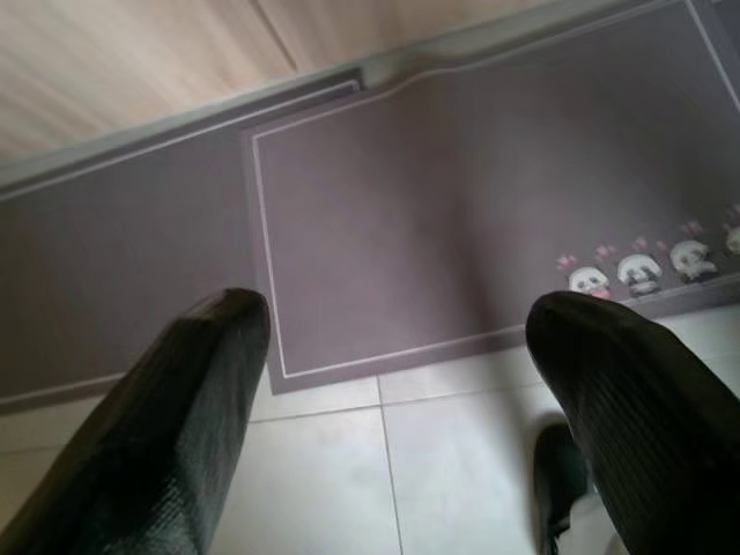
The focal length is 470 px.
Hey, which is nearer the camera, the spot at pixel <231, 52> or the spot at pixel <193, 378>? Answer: spot at pixel <193, 378>
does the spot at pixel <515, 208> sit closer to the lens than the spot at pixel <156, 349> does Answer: No
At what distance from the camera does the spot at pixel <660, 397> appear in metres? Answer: 0.061
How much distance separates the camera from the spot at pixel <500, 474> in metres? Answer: 0.593
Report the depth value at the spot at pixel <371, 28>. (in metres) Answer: 0.631
